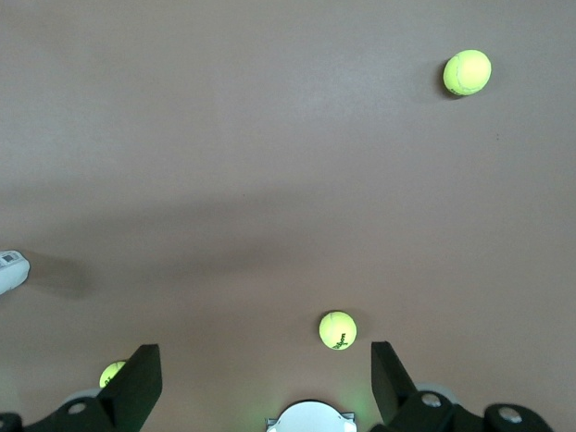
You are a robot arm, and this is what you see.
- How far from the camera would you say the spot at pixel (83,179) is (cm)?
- roughly 64.3 cm
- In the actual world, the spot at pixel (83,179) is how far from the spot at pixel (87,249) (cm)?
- roughly 13.2 cm
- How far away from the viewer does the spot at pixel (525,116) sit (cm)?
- roughly 59.1 cm
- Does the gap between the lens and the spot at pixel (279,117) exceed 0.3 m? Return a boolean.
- true
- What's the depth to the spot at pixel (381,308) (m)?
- roughly 0.680 m
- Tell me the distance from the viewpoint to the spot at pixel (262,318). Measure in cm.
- roughly 69.3 cm
